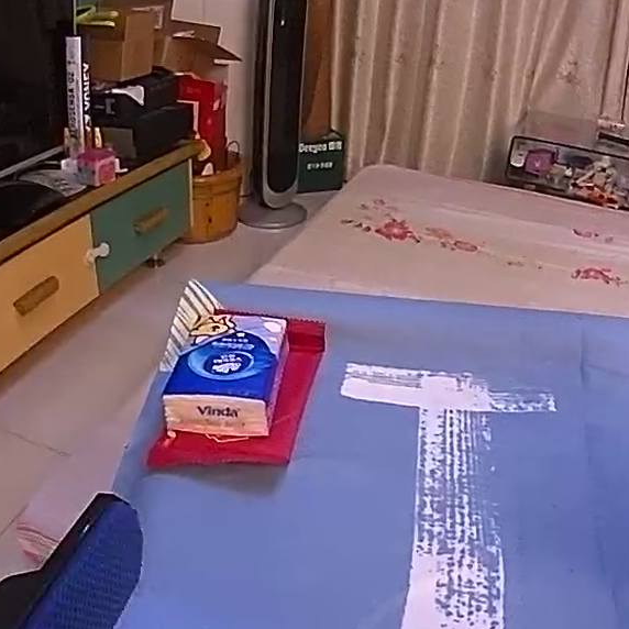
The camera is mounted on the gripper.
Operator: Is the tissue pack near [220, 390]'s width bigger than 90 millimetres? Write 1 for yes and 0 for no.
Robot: 0
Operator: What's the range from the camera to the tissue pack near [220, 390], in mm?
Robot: 314
